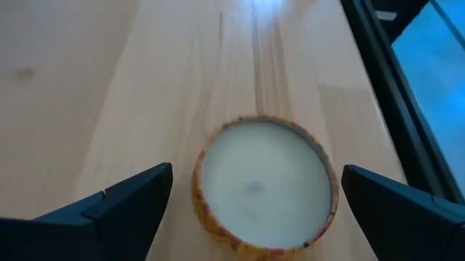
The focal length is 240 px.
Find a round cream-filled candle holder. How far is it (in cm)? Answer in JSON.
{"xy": [254, 249], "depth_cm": 8.1}
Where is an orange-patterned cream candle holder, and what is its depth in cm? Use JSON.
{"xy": [265, 194], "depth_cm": 9.4}
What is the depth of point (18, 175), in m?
0.119
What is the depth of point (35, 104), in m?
0.139
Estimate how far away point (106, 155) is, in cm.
13.0
